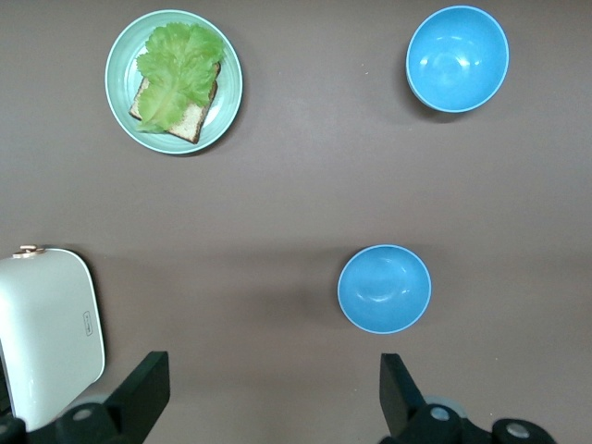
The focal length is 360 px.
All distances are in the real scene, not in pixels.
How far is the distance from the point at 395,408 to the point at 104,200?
22.10 inches

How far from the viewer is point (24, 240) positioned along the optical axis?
0.572 metres

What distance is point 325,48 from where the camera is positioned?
519mm

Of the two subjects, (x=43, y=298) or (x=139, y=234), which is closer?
(x=43, y=298)

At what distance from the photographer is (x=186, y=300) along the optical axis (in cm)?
57.8

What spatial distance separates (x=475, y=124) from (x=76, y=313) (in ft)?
2.136

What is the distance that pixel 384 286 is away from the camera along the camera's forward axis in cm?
55.8

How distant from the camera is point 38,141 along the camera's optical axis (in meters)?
0.549

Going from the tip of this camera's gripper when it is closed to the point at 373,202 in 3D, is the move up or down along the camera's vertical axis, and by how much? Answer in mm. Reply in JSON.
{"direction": "up", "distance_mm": 99}

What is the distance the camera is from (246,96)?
1.744ft

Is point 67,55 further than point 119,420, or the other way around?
point 67,55

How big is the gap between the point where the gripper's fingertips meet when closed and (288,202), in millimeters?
400

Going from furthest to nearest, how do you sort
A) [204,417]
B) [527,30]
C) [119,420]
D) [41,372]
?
[204,417] > [527,30] > [41,372] > [119,420]

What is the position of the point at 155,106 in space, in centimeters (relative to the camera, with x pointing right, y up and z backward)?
(-20.2, 16.9, -50.4)

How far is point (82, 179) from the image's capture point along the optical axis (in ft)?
1.823

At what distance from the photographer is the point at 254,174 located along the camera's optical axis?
1.795 ft

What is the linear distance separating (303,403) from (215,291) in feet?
0.786

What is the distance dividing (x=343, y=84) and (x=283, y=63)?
9.3 centimetres

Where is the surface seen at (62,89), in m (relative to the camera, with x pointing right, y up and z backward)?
(-0.358, 0.207, -0.537)

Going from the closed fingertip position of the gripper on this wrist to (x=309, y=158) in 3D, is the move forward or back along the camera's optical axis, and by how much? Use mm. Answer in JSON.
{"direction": "forward", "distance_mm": 377}

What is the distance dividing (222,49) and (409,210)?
1.181 ft

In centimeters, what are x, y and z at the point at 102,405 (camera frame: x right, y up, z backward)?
(-6.0, -5.5, -10.9)

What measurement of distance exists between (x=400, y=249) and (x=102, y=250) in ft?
1.536

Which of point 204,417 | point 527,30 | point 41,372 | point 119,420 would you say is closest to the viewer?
point 119,420

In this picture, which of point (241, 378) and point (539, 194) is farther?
point (241, 378)

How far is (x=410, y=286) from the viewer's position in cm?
54.6

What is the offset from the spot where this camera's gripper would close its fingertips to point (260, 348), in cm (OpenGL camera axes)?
(-5.3, -13.8, -42.2)
